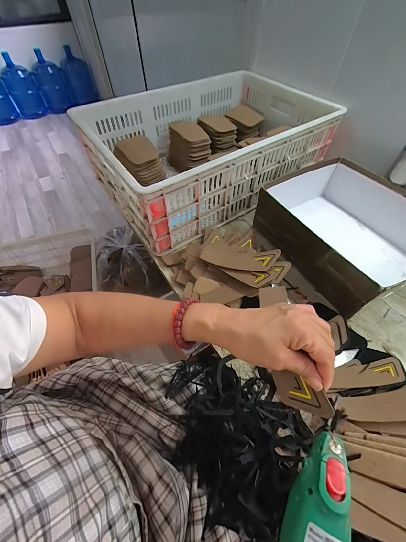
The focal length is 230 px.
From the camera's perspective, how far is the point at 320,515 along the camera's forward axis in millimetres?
167

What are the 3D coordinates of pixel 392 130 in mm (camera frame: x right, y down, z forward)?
(753, -557, 909)

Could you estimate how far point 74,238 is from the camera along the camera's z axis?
1182 millimetres

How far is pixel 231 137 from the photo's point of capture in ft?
2.445

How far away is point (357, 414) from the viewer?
31.6 centimetres

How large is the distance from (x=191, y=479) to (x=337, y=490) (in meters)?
0.239

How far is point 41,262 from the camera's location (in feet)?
4.047

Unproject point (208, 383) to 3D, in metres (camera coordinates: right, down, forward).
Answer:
(0.009, 0.190, 0.384)

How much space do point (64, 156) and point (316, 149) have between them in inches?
100.86

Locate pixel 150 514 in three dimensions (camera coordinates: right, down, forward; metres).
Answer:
(-0.057, 0.265, 0.247)

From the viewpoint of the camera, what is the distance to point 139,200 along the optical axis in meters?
0.432

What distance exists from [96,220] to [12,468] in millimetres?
1746

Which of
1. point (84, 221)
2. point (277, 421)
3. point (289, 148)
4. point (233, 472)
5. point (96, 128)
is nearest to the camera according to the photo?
point (233, 472)

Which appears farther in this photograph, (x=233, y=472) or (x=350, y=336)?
(x=350, y=336)

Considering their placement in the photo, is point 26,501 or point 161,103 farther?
point 161,103

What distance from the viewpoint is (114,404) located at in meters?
0.362

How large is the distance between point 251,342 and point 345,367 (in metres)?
0.283

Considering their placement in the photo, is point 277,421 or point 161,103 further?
point 161,103

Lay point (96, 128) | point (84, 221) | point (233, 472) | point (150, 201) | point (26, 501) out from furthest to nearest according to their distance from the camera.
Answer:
point (84, 221), point (96, 128), point (150, 201), point (233, 472), point (26, 501)

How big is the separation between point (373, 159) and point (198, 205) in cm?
94.7

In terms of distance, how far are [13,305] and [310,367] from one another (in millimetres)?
280

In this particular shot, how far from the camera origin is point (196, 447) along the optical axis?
0.339 m

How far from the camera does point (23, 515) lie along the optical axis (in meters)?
0.135
